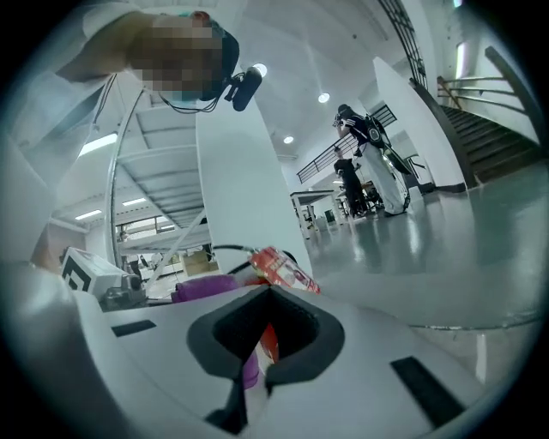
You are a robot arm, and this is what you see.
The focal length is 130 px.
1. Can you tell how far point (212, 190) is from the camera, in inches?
12 in, roughly.
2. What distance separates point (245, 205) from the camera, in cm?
Roughly 33 cm from the viewpoint.
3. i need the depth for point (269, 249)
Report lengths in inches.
I'd estimate 9 in.
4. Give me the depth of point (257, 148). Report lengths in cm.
Estimated at 39 cm.
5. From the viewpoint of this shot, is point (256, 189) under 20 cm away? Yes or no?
No.
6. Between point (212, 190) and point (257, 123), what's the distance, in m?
About 0.32 m.
